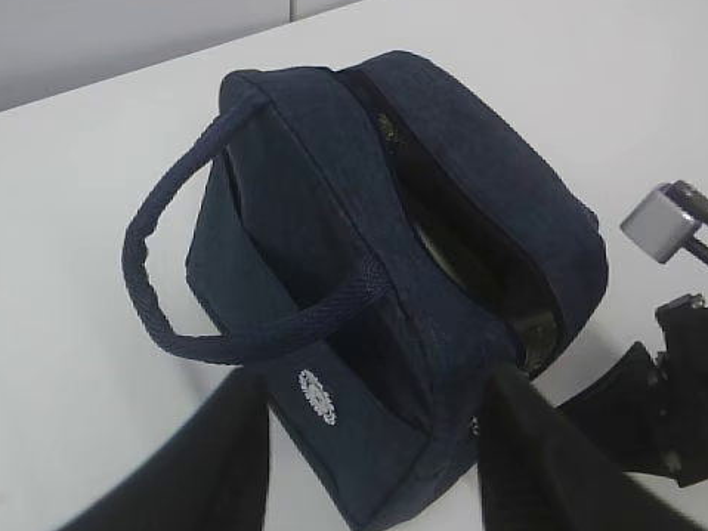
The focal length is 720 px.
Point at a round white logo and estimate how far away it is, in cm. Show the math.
Location: (318, 398)
Edge pixels: (300, 371), (335, 423)
Span in pixels = √((335 − 300)² + (423 − 371)²) = 63 px
True span ≈ 3.0 cm
Distance from the camera = focal length × true span ÷ span in pixels = 720 × 3.0 ÷ 63 = 34.3 cm
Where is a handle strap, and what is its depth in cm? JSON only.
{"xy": [311, 324], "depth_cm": 30.2}
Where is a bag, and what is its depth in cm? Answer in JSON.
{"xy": [389, 250], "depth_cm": 29.9}
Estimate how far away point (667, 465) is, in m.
0.354
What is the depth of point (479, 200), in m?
0.346
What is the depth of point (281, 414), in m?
0.414
